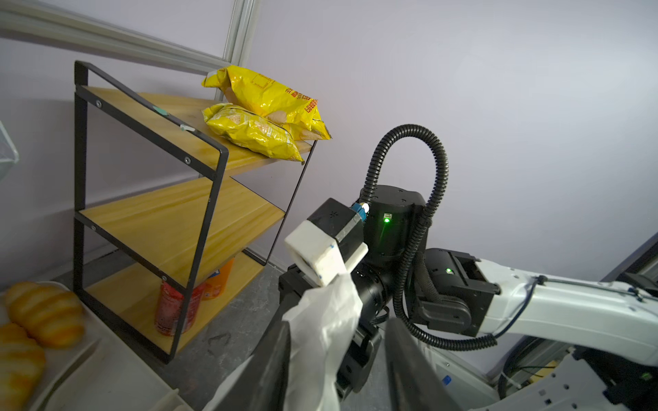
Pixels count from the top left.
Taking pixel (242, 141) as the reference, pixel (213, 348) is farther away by 12.9 cm.
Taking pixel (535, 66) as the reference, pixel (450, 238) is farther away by 13.3 cm.
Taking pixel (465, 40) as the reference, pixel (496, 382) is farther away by 16.8 cm.
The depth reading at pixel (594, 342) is 24.4 cm.
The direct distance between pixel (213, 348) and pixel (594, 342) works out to 54.6 cm.
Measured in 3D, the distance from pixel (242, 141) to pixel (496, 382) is 85.9 cm.
